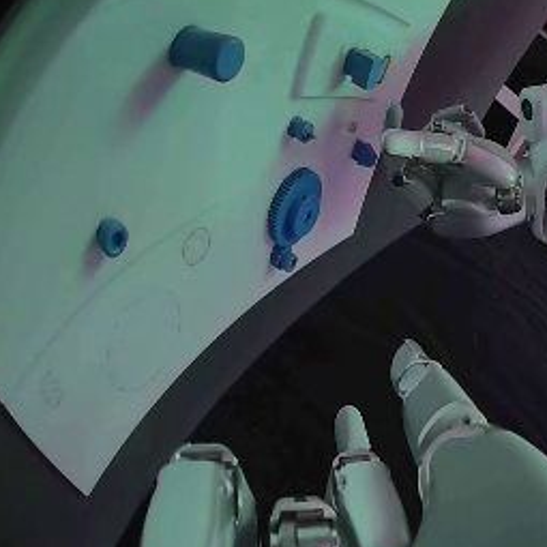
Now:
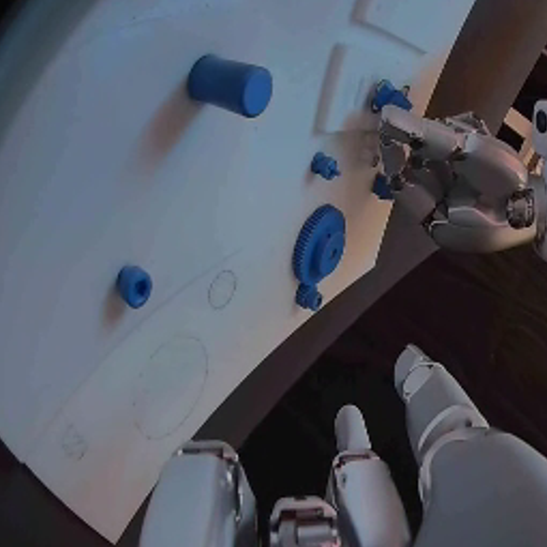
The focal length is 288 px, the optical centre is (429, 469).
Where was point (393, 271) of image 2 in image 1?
[374, 240]
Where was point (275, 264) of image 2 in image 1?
[250, 224]
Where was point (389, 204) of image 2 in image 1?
[369, 171]
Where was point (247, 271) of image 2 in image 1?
[221, 229]
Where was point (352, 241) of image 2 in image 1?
[330, 205]
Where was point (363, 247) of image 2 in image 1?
[342, 212]
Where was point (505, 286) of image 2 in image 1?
[492, 266]
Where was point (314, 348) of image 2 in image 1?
[290, 312]
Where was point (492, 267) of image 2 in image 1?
[478, 244]
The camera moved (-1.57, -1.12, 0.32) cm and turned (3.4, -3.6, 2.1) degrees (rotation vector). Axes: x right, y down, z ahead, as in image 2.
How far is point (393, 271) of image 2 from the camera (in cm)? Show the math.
Match in image 1: (374, 240)
Lens distortion: too large to triangulate
Estimated depth ≈ 46.5 cm
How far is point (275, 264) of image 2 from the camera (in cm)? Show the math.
Match in image 1: (250, 224)
Lens distortion: too large to triangulate
Estimated depth ≈ 18.2 cm
